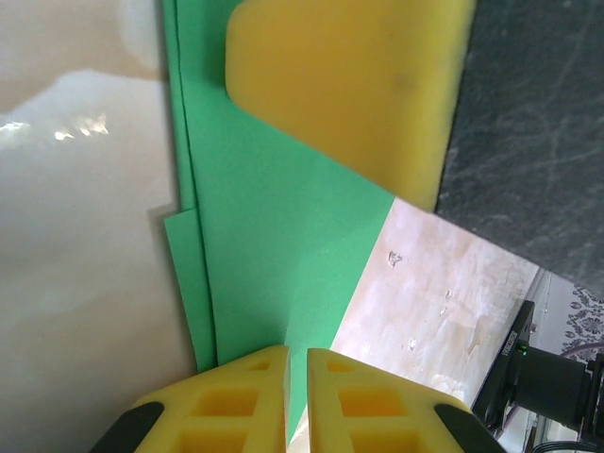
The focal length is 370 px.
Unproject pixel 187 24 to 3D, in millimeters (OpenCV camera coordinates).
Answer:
(-18, -34, 61)

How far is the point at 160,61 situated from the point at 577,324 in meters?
0.77

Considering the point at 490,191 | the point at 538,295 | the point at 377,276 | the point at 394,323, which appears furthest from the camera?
the point at 538,295

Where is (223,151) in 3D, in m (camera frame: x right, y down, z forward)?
(-0.014, -0.015, 0.072)

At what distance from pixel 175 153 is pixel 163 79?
12mm

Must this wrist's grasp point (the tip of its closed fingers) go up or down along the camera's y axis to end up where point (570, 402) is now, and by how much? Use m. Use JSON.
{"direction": "down", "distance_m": 0.119}

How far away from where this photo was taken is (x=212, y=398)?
71 millimetres

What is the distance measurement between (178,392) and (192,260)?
0.080 feet

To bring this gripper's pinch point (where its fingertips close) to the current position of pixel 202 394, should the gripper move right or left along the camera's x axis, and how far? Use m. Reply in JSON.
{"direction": "left", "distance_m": 0.018}

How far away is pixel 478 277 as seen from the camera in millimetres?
251

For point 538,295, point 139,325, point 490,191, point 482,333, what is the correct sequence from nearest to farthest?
point 490,191, point 139,325, point 482,333, point 538,295

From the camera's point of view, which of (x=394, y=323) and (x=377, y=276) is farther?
(x=394, y=323)

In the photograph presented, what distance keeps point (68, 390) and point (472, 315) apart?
0.25 meters

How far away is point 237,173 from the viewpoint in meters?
0.07

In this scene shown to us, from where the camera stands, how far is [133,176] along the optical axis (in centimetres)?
6.1

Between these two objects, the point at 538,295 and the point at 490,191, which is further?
the point at 538,295

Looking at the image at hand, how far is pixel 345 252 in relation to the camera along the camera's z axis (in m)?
0.11

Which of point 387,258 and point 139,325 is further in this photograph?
point 387,258

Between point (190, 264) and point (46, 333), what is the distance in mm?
25

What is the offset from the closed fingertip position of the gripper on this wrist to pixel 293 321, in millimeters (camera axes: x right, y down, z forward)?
(-1, -10, 5)

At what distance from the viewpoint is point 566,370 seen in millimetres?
338

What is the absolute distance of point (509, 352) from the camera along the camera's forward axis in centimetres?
36.6

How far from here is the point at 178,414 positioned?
6.0 cm

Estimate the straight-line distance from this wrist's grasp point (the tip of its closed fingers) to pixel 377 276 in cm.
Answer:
5.3

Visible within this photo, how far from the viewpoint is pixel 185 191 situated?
0.223 feet

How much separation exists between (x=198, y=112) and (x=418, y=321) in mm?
147

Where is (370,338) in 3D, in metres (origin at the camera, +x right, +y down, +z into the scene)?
(0.028, 0.041, 0.140)
